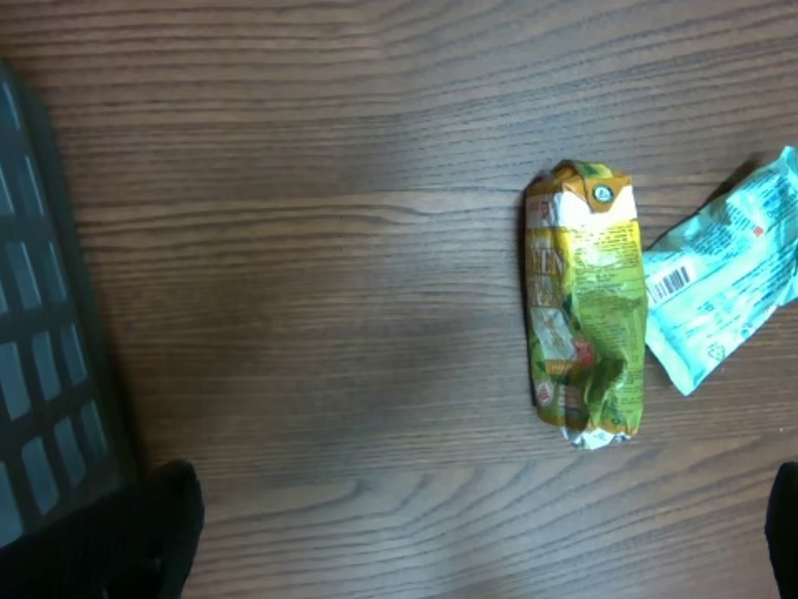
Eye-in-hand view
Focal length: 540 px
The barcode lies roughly two hundred thirty-one millimetres from the fingertips.
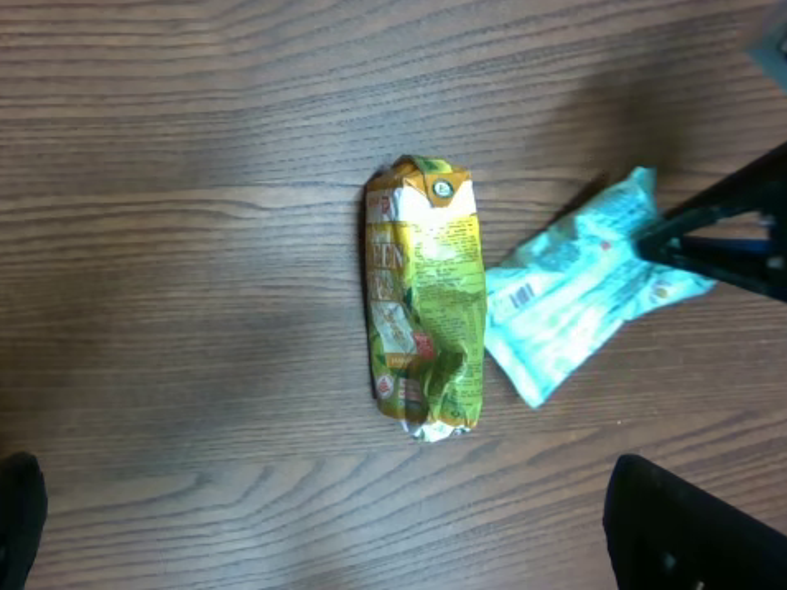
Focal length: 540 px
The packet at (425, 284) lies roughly one hundred seventy-six millimetres from the fingertips.
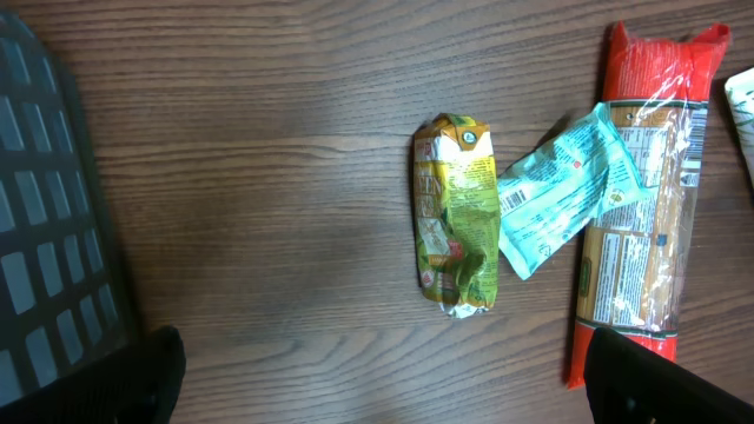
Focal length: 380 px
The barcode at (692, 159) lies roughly three hundred twenty millimetres from the fingertips.
